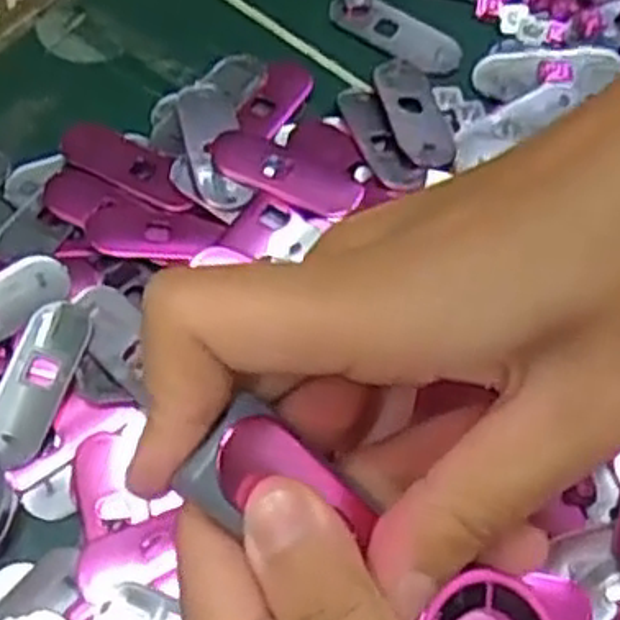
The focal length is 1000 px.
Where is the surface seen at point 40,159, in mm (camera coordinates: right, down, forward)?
(-87, -48, 315)

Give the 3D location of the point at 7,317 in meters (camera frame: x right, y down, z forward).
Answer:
(-0.087, 0.002, 0.281)

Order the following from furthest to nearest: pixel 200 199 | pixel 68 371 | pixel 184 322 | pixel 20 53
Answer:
pixel 20 53 → pixel 200 199 → pixel 68 371 → pixel 184 322

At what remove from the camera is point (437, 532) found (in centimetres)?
18.7

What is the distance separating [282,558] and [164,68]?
21.4cm

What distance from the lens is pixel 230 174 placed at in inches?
12.34

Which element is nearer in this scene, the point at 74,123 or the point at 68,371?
the point at 68,371

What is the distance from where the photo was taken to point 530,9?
36.1 cm

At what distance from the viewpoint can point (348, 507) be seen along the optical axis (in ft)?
0.641

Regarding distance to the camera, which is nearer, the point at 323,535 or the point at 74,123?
the point at 323,535

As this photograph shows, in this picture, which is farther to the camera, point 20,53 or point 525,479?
point 20,53

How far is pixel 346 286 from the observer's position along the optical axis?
0.169m

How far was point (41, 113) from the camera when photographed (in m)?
0.326

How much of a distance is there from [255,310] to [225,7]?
220mm

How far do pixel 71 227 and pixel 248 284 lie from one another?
0.478 ft

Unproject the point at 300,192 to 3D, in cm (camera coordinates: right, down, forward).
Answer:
(-0.3, -3.6, 31.1)

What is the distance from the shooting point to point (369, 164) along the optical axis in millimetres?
319

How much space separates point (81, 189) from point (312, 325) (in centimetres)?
16.0

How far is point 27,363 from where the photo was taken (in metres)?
0.277

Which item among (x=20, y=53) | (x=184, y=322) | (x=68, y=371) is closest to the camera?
(x=184, y=322)

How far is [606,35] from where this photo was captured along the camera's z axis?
35.2 cm

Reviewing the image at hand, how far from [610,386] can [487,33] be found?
0.210m

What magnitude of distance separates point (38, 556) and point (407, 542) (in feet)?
0.377
